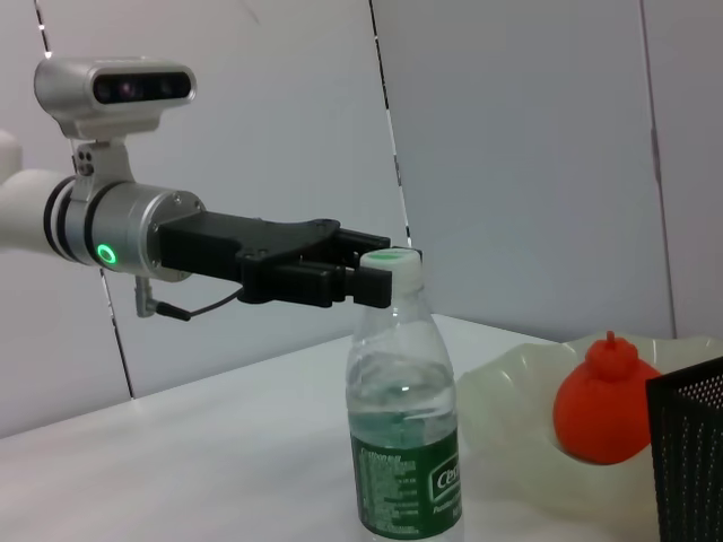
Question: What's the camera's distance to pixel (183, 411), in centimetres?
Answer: 71.7 centimetres

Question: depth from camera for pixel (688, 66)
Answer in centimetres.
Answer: 56.1 centimetres

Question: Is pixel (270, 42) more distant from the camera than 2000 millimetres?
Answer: no

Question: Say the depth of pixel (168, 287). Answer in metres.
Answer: 0.813 metres

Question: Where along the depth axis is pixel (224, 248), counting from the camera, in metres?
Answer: 0.360 metres

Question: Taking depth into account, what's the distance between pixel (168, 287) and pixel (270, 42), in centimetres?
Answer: 32.3 centimetres

